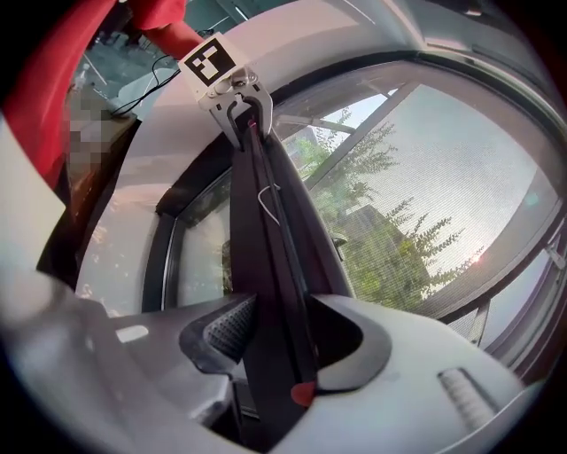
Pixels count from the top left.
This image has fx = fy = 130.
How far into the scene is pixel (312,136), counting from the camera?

44.3 centimetres.

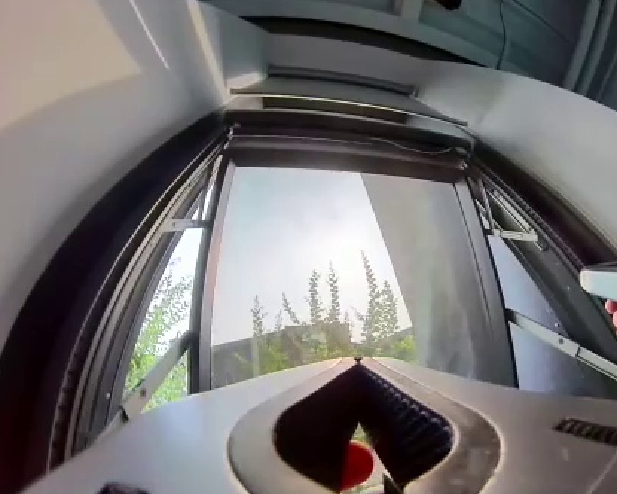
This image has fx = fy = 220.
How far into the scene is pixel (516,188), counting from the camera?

36.6 centimetres.

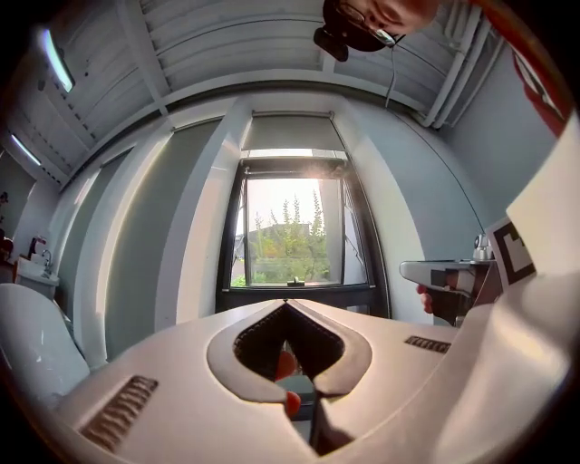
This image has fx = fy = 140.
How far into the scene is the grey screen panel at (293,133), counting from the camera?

90.7 centimetres.

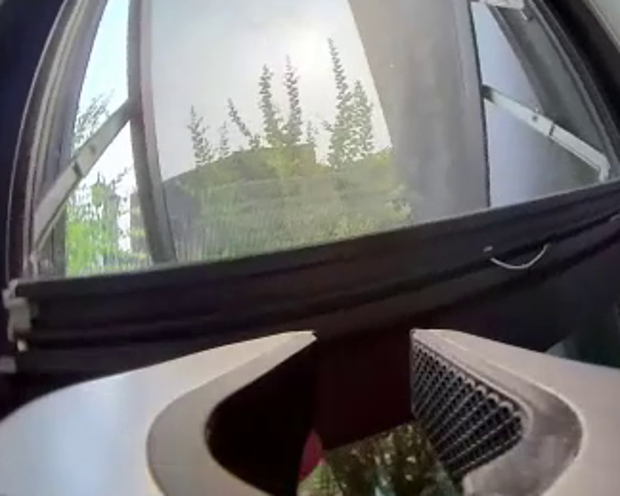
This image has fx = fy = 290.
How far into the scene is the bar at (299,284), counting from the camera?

17.6 centimetres.

